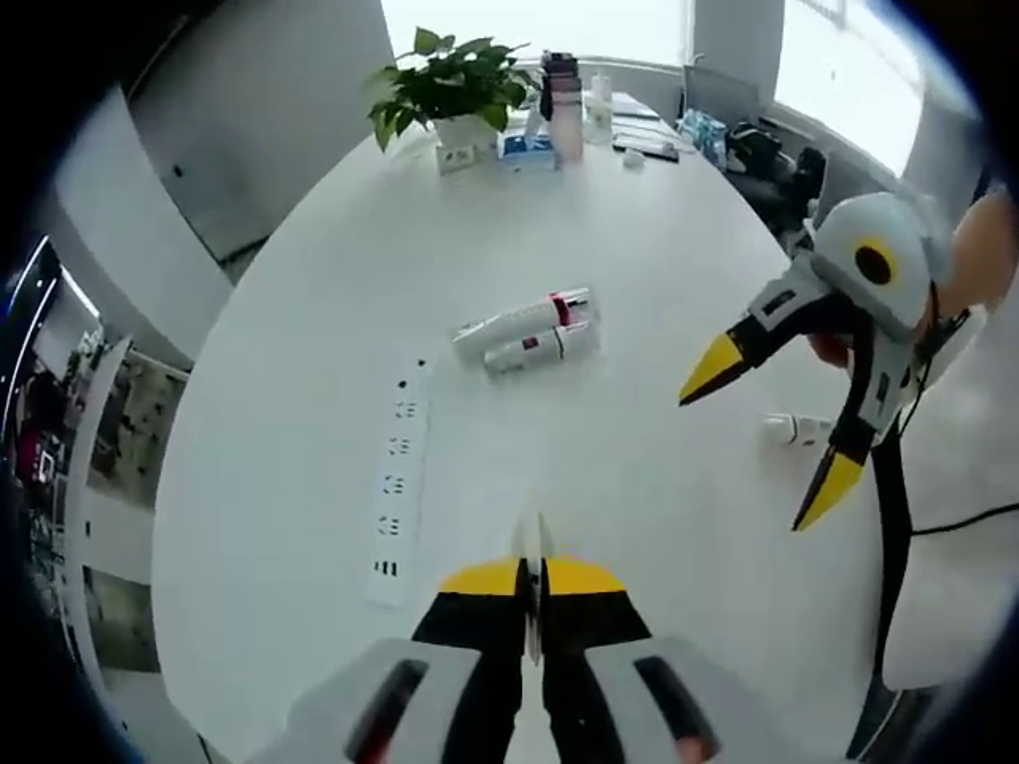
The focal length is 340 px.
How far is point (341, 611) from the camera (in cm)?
25.5
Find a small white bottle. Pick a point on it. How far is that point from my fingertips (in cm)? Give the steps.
Where the fingertips would meet: at (518, 533), depth ≈ 12.4 cm
Small white bottle: at (553, 346), depth ≈ 34.0 cm
Forward = object depth − fingertip depth = 34.0 − 12.4 = 21.6 cm
Right of the fingertips ≈ 3.1 cm
Down from the fingertips ≈ -10.9 cm
Total distance = √(forward² + right² + down²) = √(21.6² + 3.1² + (-10.9)²) = 24.4 cm
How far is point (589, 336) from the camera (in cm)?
36.5
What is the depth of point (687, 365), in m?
0.344
